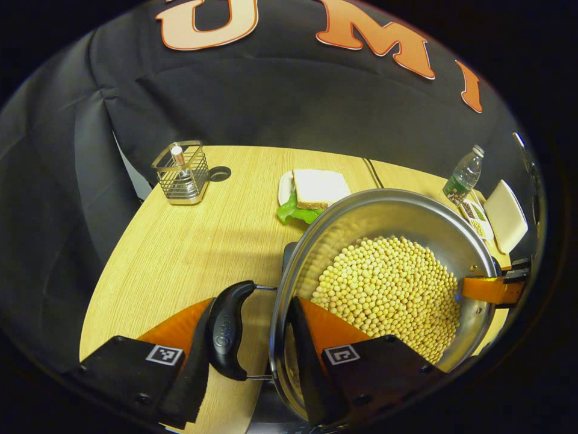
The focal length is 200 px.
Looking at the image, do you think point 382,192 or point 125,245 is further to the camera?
point 125,245

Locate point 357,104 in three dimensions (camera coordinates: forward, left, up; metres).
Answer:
(0.379, -0.187, 0.312)

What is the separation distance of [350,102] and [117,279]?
68.2 centimetres

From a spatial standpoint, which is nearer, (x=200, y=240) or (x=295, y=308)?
(x=295, y=308)

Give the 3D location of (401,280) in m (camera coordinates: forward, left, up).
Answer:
(0.186, -0.137, -0.082)

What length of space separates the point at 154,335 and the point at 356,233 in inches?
8.54

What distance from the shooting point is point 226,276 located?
0.287 meters

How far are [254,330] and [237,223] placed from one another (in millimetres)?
226

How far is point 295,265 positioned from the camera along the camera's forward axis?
137 millimetres

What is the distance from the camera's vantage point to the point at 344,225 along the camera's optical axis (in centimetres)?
19.5

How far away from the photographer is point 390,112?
37.4 cm

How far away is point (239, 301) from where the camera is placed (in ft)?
0.416

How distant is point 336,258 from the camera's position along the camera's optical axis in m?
0.204

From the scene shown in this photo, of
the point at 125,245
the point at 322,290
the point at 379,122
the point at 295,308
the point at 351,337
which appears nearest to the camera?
the point at 351,337

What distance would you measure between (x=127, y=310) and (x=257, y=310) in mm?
233

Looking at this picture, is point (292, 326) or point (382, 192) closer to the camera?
point (292, 326)

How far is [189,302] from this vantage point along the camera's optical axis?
0.798 ft

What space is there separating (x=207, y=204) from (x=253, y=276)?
0.209m

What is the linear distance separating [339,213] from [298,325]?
0.393 feet

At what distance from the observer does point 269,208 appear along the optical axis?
40.0 cm

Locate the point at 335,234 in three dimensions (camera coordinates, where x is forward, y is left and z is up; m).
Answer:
(0.193, -0.049, -0.020)

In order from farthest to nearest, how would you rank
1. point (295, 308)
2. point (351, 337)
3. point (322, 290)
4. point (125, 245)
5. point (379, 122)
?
point (379, 122) → point (125, 245) → point (322, 290) → point (295, 308) → point (351, 337)

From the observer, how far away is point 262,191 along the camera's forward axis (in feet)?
1.421
